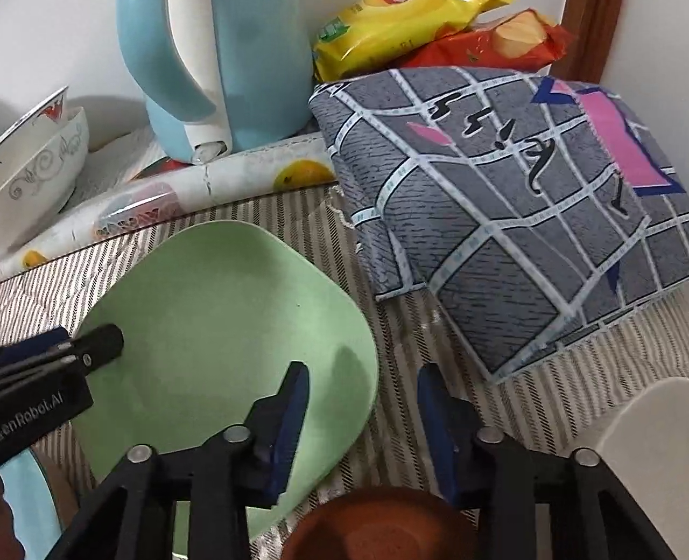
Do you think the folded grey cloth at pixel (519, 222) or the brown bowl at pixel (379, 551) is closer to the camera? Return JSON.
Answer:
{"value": "brown bowl"}
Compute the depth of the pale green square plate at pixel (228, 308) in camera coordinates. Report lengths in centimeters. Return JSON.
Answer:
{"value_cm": 16.8}
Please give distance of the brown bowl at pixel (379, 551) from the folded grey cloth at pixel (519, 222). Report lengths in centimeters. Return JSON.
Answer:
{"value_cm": 14.9}
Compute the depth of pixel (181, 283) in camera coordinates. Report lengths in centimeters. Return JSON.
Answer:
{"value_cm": 16.8}
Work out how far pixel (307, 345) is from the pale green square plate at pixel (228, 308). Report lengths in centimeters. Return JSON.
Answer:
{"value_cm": 5.0}
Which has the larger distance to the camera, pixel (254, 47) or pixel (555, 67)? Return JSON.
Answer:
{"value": "pixel (555, 67)"}
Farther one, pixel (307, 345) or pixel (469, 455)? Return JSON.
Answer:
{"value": "pixel (307, 345)"}
